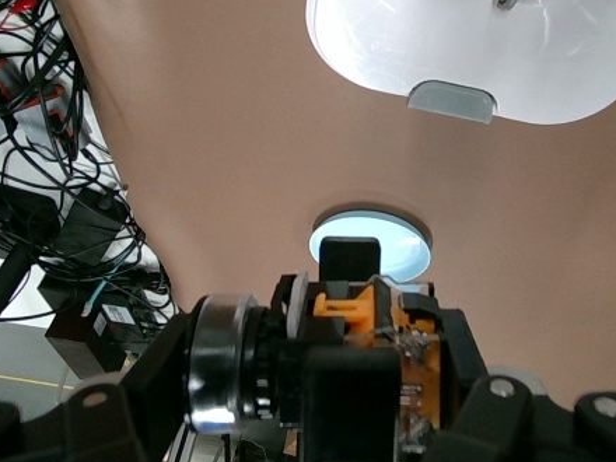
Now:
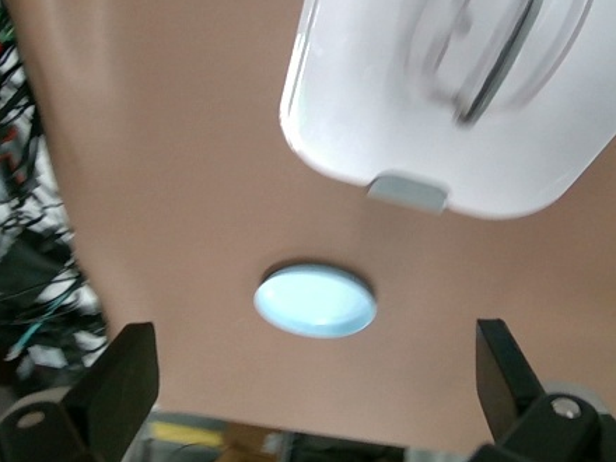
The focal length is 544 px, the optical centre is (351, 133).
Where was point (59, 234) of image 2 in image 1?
[116, 191]
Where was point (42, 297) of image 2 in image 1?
[107, 255]
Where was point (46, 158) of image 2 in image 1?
[94, 114]
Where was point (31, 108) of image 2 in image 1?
[73, 63]
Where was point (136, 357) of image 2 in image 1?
on the gripper
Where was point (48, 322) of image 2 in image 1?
[115, 280]
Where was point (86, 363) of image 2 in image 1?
[156, 318]
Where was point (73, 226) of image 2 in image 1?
[126, 182]
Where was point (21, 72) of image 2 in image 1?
[59, 25]
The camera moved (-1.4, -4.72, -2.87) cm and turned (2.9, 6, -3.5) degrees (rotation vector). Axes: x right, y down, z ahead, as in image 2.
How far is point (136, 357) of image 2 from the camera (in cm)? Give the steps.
Same point in image 1: it moves with the camera, so can't triangulate
Depth by eye ≈ 13.5 cm
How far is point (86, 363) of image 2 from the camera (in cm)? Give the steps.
Same point in image 1: (156, 318)
Lens distortion: small
Corrected for the turn = (156, 318) rotated by (-2.9, -6, 3.5) degrees = (72, 344)
Shift in y = 344 − 363 = -19 px
Pixels from centre = 344 − 133 = 211 px
Depth = (focal length × move down − pixels from centre × move ahead) ÷ shift = (544 × (-4.72) − 211 × (-2.87)) ÷ (-19) = (-2567.68 − (-605.57)) ÷ (-19) = -1962.11 ÷ (-19) = 103.3 cm
